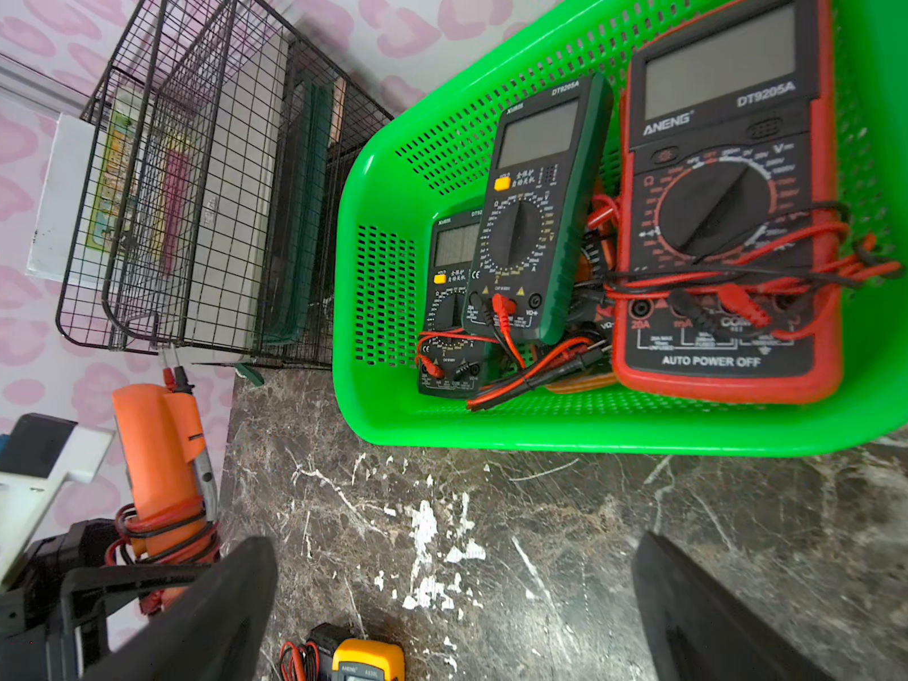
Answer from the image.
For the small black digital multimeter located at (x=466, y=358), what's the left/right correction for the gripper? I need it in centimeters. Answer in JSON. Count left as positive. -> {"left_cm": -1.0}
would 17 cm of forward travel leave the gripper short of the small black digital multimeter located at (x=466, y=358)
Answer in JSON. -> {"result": true}
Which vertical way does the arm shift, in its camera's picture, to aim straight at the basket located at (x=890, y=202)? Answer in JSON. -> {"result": "up"}
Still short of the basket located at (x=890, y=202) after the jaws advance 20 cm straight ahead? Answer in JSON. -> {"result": false}
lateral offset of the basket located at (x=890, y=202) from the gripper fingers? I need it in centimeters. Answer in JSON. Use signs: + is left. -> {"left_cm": -17.8}
